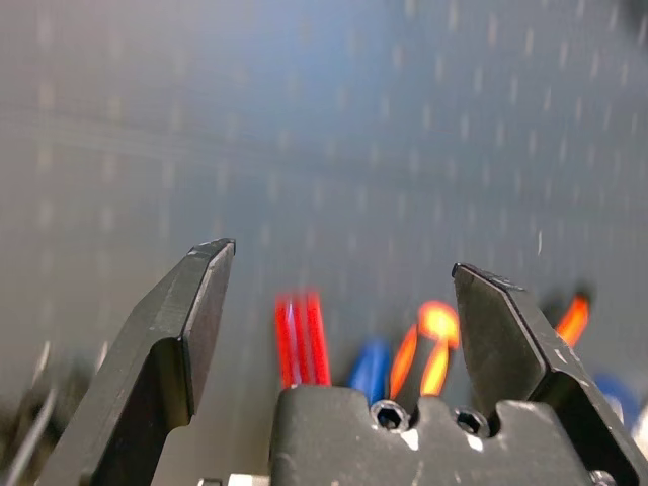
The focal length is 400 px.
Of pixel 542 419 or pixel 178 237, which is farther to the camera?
pixel 178 237

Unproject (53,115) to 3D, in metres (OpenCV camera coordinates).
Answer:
(-0.114, -0.055, 0.167)

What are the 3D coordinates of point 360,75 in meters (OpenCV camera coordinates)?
(0.019, -0.084, 0.196)

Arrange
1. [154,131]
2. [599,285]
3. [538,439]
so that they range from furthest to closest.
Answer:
[599,285] → [154,131] → [538,439]

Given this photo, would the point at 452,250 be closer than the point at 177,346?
No

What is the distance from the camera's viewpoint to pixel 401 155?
21.4 centimetres

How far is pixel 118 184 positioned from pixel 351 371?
6.52 inches

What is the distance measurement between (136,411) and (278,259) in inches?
5.75

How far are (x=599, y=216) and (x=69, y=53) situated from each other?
31.0cm

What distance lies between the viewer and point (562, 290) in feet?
0.893

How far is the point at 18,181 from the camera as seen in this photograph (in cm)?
17.1

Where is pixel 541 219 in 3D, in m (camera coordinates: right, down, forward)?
(0.137, -0.017, 0.251)

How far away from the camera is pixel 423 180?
0.727 feet

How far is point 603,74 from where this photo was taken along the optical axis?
23.3 cm

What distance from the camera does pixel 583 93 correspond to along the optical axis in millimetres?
233

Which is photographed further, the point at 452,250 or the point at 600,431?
the point at 452,250

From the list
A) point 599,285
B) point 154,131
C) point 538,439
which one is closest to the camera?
point 538,439

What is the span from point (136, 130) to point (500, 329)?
166 millimetres

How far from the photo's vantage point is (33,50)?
16.0cm

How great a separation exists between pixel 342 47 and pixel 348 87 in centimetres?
1.8

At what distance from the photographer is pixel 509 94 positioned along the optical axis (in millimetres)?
220

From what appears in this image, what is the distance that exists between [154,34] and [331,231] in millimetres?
121

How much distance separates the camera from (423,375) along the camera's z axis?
0.194 m
